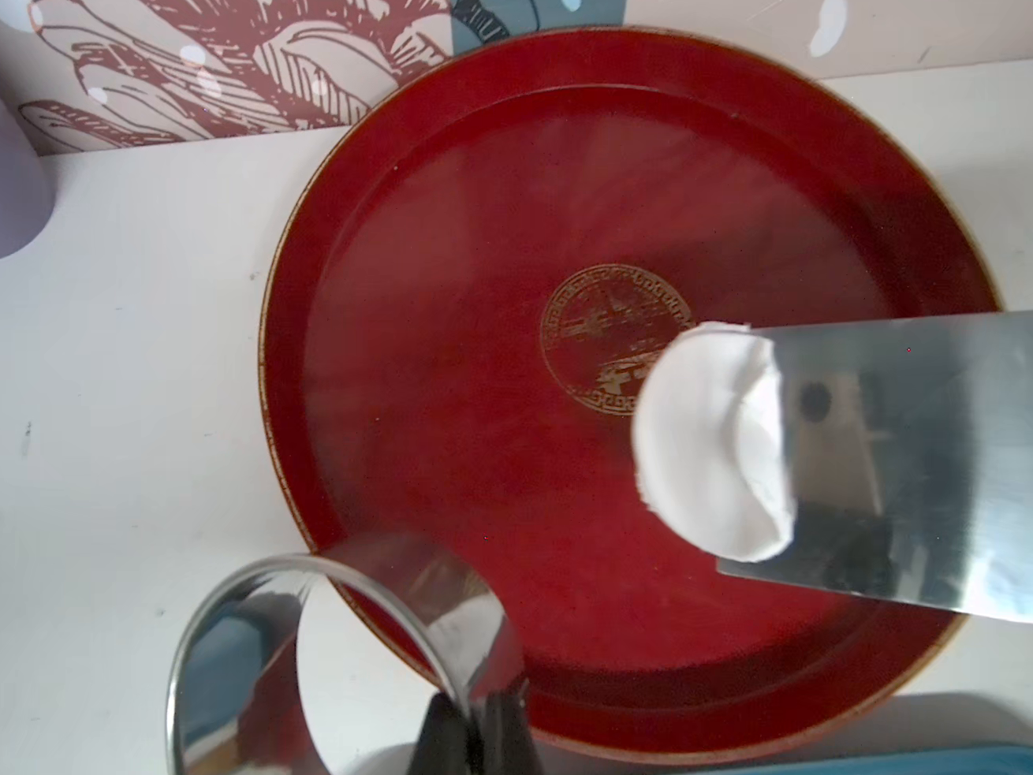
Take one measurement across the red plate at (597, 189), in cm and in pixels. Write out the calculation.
True size ≈ 30.3 cm
Edges: (571, 746), (666, 33)
Size in pixels = √((666 − 571)² + (746 − 33)²) = 719 px
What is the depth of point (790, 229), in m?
0.258
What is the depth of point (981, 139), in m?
0.278
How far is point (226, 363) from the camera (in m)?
0.240
